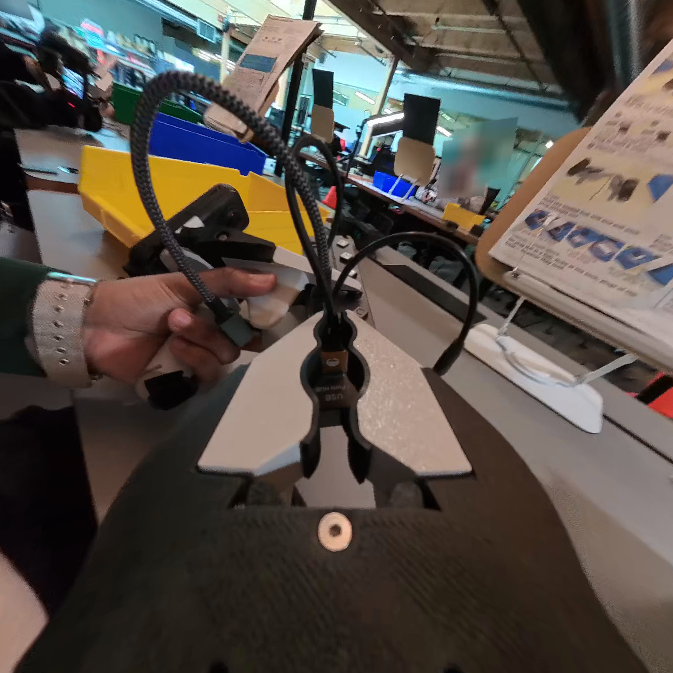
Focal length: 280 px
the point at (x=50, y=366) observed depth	16.9 cm
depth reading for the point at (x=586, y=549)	24.6 cm
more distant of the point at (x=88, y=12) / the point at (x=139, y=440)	The point at (x=88, y=12)
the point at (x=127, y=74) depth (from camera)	416.8 cm
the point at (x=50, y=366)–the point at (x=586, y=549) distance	43.1 cm
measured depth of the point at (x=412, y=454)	6.7 cm
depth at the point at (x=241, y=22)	490.1 cm
